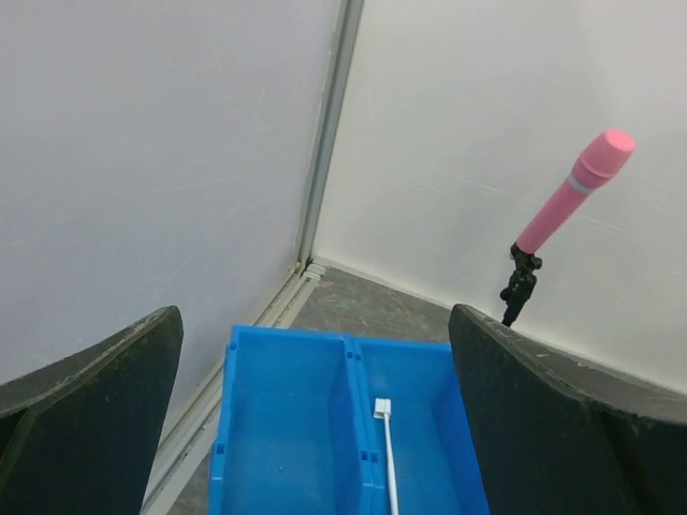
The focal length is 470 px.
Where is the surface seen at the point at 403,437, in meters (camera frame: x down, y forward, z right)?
(0.238, 0.616, 0.078)

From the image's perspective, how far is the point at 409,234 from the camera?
0.874m

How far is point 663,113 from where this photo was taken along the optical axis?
671 millimetres

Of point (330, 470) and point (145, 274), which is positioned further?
point (330, 470)

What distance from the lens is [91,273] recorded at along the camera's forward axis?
366mm

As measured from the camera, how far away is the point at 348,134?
823 mm

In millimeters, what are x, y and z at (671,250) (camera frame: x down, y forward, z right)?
(-11, 749, 515)

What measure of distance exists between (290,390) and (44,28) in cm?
49.6

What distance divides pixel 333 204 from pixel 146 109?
1.802 ft

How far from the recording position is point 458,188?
2.645ft

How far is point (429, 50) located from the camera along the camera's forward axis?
72.2 cm

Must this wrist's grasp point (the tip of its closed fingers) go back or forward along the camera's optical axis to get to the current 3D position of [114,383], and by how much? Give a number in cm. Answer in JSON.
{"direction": "back", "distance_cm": 5.2}

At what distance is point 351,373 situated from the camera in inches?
21.44

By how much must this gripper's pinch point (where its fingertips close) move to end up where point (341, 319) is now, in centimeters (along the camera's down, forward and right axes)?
(8.6, 64.3, 0.5)

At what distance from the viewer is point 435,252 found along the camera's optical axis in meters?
0.873

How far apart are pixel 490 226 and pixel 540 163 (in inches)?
5.20

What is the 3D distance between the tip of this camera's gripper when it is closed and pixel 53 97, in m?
0.242

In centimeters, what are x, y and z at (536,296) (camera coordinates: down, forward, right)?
(7.1, 85.1, 34.6)

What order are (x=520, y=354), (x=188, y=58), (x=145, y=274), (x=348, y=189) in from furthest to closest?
(x=348, y=189) → (x=145, y=274) → (x=188, y=58) → (x=520, y=354)

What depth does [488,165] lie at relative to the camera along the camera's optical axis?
2.540 ft

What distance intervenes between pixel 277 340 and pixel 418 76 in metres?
0.471

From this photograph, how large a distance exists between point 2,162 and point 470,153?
667mm

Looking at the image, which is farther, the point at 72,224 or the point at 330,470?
the point at 330,470

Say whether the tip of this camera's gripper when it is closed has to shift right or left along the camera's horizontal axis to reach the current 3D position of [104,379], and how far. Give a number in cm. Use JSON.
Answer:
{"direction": "left", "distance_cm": 4.0}

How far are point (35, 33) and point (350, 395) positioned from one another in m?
0.427

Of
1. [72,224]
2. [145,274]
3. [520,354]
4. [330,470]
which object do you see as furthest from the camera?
[330,470]

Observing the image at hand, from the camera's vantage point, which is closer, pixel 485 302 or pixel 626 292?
pixel 626 292
